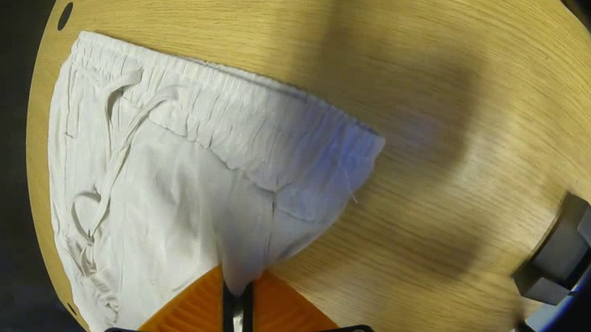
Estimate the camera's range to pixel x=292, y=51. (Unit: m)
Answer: 0.115 m.
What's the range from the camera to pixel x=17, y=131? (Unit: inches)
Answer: 11.1 in.
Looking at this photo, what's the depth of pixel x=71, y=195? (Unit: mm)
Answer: 204 mm.
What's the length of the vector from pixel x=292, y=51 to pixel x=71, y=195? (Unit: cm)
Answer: 28.1 cm.
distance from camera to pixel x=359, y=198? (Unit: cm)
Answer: 11.4 cm.
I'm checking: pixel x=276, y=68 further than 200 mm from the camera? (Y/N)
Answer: N.
